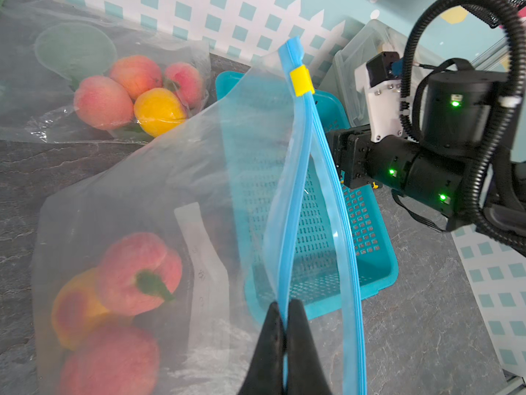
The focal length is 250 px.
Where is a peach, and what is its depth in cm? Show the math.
Pixel: (102, 100)
Endpoints: (92, 126), (117, 83)
Size in pixels = sqrt((117 - 92)**2 + (126 - 83)**2) = 50 px
Actual size ~ 6.7 cm
Depth = focal length * actual size / size in pixels = 250 * 6.7 / 50 = 33.5 cm
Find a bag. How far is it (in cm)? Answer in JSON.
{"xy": [8, 95], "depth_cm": 33.2}
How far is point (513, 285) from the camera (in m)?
0.610
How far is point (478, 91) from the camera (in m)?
0.185
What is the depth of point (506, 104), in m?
0.175
